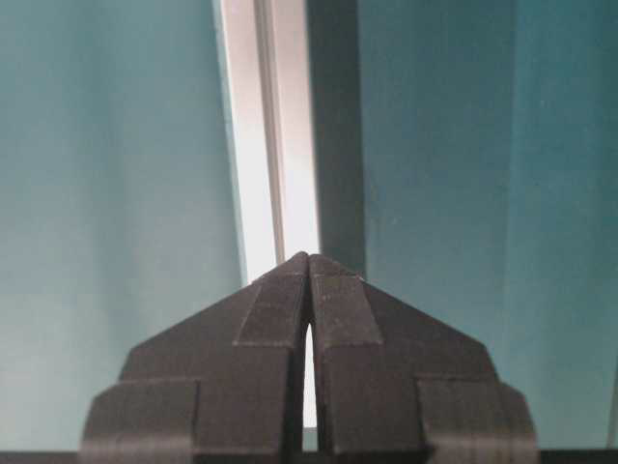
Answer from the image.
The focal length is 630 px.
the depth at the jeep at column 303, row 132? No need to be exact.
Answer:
no jeep visible
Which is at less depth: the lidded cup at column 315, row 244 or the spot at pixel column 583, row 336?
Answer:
no lidded cup in this image
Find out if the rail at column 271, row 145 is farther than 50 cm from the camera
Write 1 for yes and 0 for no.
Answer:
0
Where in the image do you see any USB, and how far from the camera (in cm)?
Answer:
USB not visible
